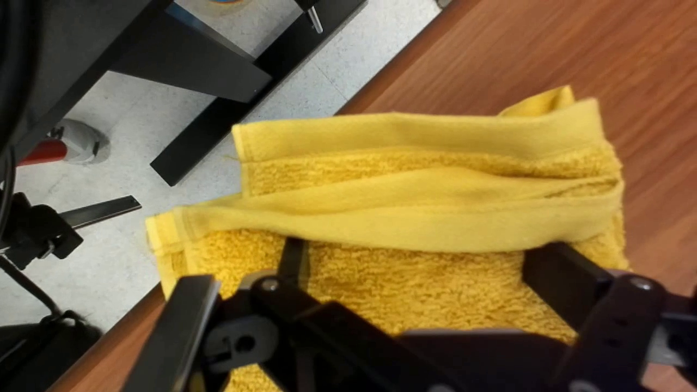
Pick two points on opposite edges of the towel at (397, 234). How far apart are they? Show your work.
Actual size ≈ 17.2 cm
Edges: (157, 262), (621, 208)
Size in pixels = √((621 - 157)² + (262 - 208)²) = 467 px
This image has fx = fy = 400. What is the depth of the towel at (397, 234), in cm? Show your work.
Distance from the camera = focal length × actual size / size in pixels = 400 × 17.2 / 467 = 14.7 cm
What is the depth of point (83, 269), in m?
0.974
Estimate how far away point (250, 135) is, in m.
0.144
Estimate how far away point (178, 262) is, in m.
0.157
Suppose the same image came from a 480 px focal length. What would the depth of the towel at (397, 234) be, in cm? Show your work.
Distance from the camera = focal length × actual size / size in pixels = 480 × 17.2 / 467 = 17.7 cm
